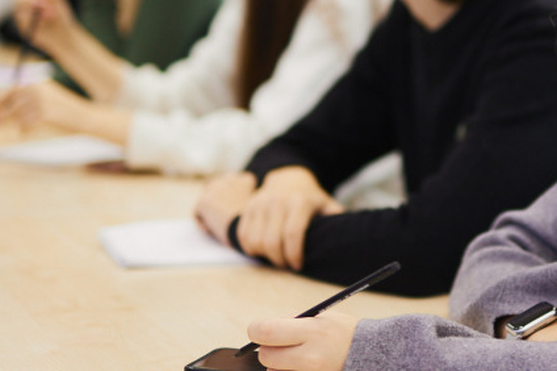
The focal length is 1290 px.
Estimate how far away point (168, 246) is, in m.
1.634
